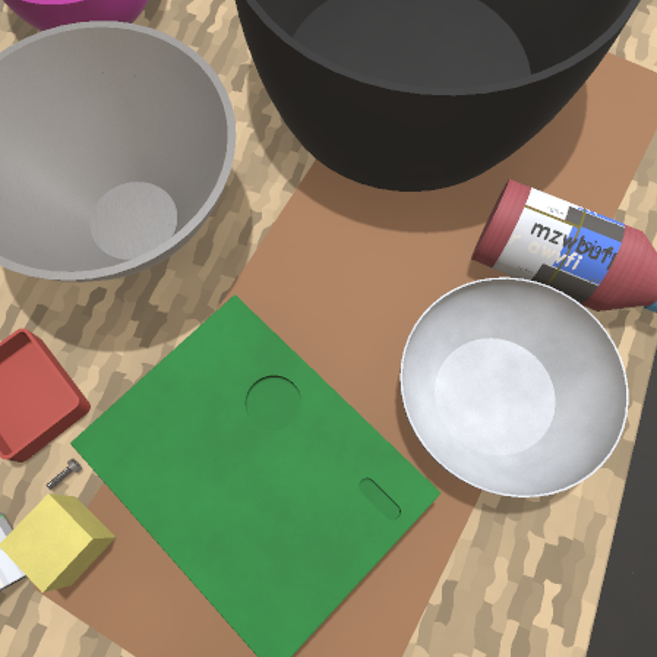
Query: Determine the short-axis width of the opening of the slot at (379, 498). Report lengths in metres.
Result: 0.010 meters
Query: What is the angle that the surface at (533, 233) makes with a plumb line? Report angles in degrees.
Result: 61°
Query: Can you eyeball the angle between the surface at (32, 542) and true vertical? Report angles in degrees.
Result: 90°
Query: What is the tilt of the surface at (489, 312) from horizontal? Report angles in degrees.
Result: 45°
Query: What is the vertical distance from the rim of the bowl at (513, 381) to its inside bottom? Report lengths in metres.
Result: 0.038 meters
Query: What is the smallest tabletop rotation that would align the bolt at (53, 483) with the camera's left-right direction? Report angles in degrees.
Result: 43°
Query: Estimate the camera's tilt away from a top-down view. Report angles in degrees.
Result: 19°
